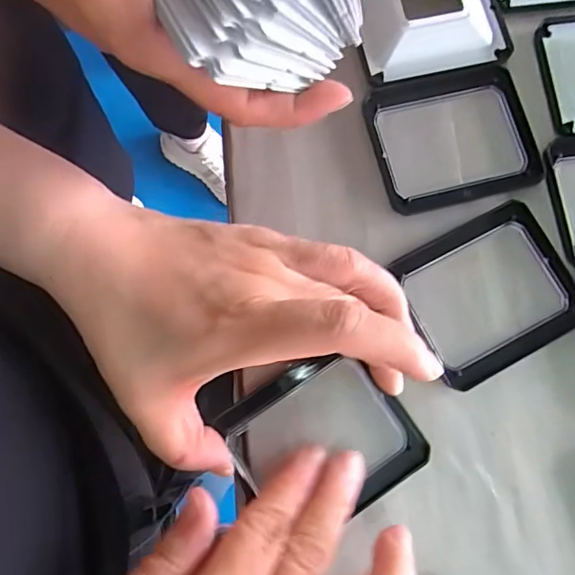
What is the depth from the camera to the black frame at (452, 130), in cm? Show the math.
Opposite edges: (374, 154), (526, 117)
Real span parallel to the image plane ≈ 8.1 cm
Apparent span = √((526 - 374)² + (154 - 117)²) = 156 px
Focal length ≈ 500 px
Depth = focal length · real span / apparent span = 500 · 8.1 / 156 = 26.0 cm
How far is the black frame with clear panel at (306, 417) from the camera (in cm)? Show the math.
Opposite edges: (212, 425), (417, 425)
Real span parallel to the image plane ≈ 9.4 cm
Apparent span = 417 - 212 = 205 px
Depth = focal length · real span / apparent span = 500 · 9.4 / 205 = 22.9 cm
